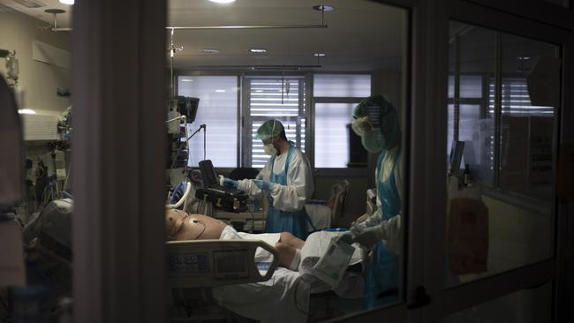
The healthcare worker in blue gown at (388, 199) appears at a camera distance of 4.76 m.
